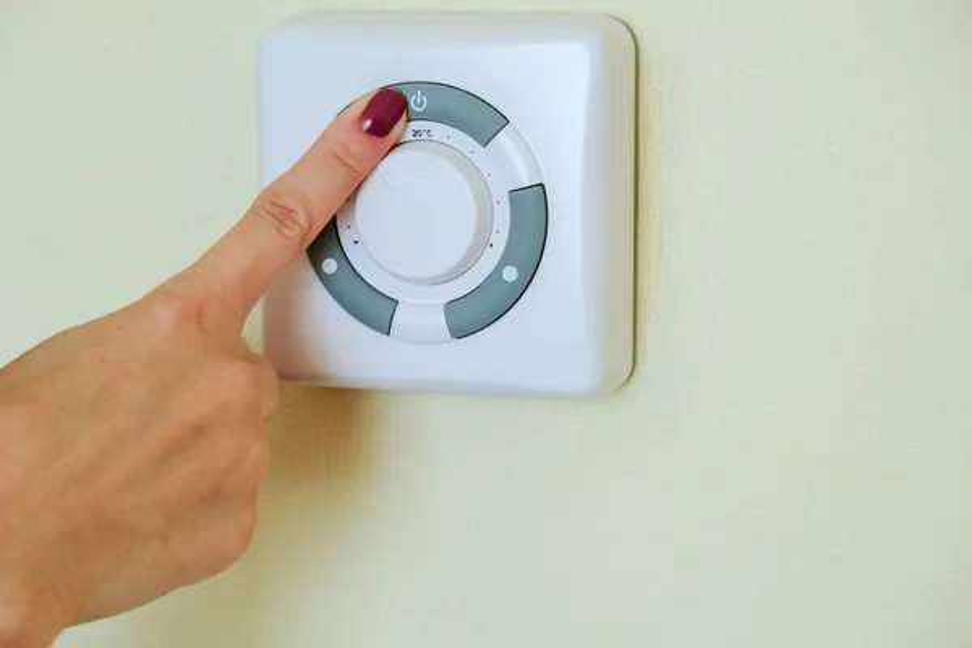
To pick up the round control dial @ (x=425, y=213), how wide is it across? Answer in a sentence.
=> That'd be about 3.6cm.
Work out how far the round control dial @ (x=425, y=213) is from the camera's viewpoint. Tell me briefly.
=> Looks like 52.1cm.
